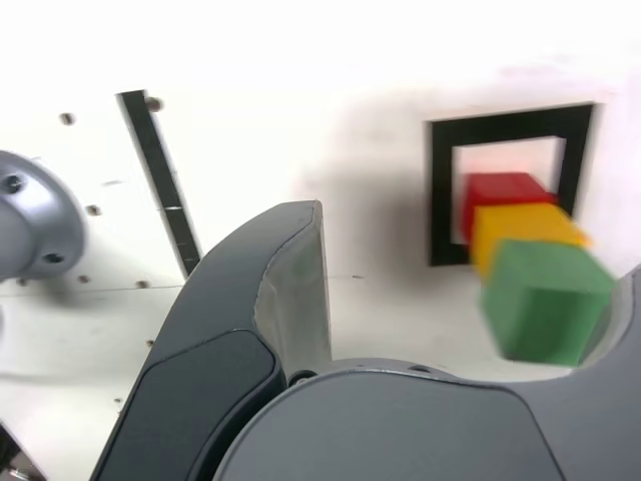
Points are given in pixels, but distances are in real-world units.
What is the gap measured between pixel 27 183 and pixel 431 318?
1.025 ft

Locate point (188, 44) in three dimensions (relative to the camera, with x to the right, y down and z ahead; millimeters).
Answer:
(-76, -116, 228)

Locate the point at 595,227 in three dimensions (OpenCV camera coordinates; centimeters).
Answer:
(18.9, -0.9, 26.3)

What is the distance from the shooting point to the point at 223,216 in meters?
0.283

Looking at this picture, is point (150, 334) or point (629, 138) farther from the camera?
point (150, 334)

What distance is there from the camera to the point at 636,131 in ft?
0.758

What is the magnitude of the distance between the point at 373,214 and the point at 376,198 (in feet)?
0.040

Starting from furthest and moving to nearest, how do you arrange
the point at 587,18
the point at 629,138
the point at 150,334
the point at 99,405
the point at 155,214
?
the point at 99,405, the point at 150,334, the point at 155,214, the point at 629,138, the point at 587,18

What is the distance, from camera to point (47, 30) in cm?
23.1

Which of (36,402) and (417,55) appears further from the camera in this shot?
(36,402)

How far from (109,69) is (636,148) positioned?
0.326 m

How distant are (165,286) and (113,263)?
0.045m

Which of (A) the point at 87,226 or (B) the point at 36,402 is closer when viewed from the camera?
(A) the point at 87,226

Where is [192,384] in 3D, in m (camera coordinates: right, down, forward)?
(-0.021, 0.025, 0.067)

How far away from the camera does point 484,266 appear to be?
0.208 metres

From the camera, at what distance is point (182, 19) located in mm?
222

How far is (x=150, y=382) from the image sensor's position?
68mm

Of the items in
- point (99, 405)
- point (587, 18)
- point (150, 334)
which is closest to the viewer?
point (587, 18)

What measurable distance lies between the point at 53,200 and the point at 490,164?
0.300m

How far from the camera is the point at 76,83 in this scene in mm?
245

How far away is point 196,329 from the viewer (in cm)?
7.7

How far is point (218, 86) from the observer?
0.239m

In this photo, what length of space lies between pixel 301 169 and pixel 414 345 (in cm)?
17.6
